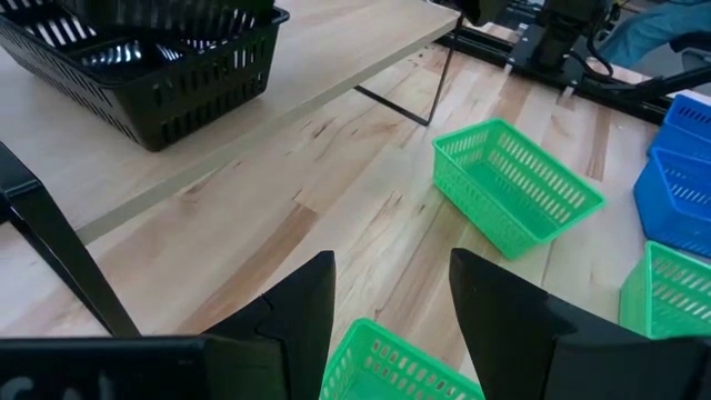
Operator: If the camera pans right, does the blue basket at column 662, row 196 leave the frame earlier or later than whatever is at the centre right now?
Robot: Later.
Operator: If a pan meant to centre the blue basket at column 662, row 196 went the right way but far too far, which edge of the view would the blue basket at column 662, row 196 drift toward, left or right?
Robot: Left.
